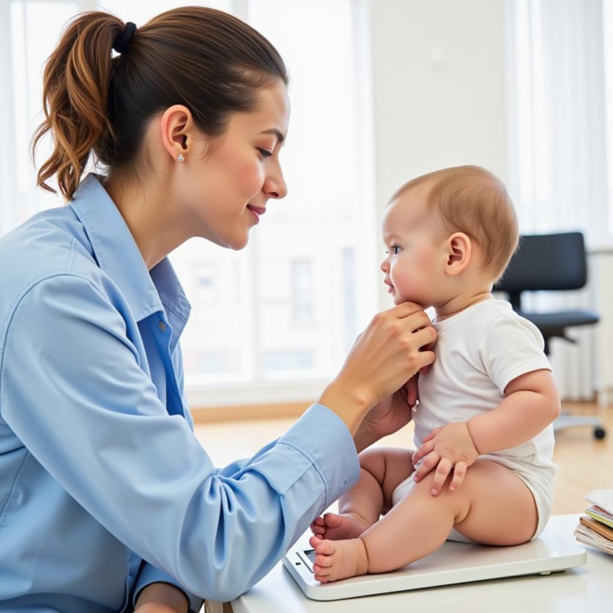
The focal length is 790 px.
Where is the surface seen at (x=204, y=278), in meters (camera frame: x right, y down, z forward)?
(-0.68, -0.19, 5.23)

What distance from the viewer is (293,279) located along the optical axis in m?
5.36

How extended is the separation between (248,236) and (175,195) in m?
0.13

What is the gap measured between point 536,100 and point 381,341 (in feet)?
15.5

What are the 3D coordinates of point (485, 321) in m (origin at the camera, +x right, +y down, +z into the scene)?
(0.24, 0.02, 1.08)

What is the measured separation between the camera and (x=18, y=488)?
0.92 metres

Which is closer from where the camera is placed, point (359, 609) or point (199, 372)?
point (359, 609)

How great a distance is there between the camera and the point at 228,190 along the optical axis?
110 cm

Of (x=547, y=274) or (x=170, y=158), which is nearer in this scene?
(x=170, y=158)

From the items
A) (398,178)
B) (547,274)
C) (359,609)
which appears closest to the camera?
(359,609)

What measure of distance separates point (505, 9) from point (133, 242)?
4.88 metres

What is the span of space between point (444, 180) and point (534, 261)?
130 inches

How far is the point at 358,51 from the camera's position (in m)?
5.26

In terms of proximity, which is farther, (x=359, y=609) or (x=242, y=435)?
(x=242, y=435)

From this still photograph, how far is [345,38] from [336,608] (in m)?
4.90

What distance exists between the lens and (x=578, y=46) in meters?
5.29

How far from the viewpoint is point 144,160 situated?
113cm

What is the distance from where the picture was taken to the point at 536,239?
433 cm

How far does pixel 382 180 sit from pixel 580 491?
2.63 metres

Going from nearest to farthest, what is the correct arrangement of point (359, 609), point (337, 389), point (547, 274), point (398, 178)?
1. point (359, 609)
2. point (337, 389)
3. point (547, 274)
4. point (398, 178)

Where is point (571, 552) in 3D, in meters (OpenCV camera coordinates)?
(0.32, 0.29, 0.94)

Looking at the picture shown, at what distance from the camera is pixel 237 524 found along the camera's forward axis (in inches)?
34.2

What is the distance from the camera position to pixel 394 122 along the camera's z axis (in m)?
5.07
